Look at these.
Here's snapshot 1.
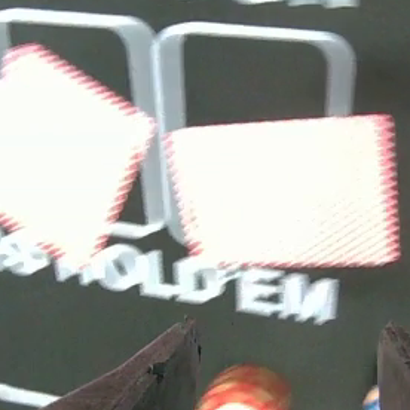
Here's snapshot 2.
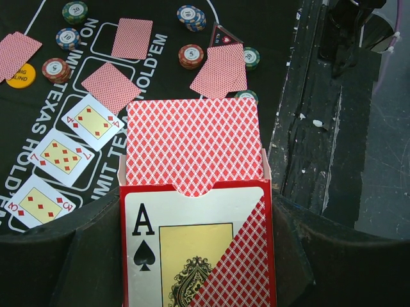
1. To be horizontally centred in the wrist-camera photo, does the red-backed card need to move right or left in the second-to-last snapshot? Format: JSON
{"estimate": "left"}
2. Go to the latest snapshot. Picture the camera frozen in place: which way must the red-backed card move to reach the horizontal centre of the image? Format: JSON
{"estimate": "right"}
